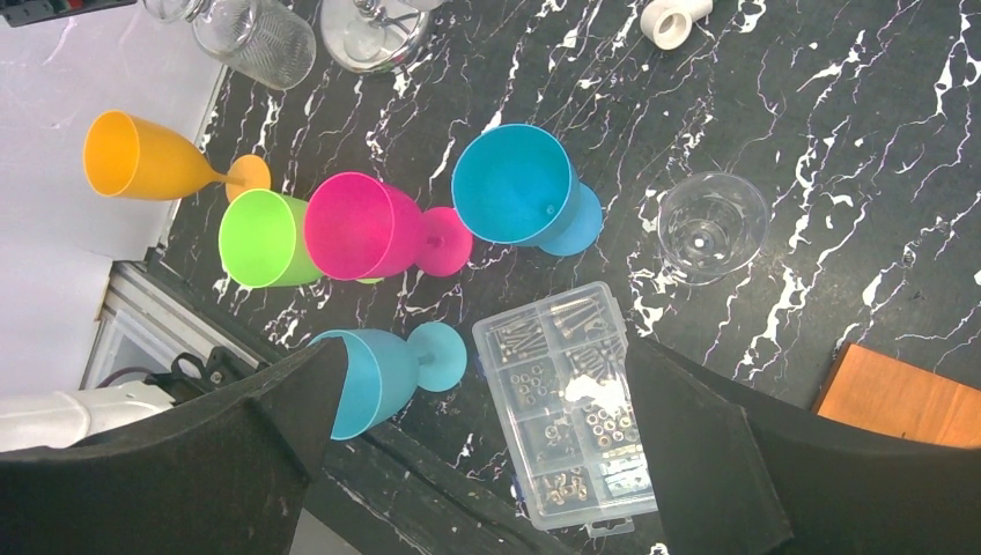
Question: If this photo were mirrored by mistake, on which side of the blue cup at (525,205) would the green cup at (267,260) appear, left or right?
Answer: right

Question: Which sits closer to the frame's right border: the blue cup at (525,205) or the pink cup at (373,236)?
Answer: the blue cup

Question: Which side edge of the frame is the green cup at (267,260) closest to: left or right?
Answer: left

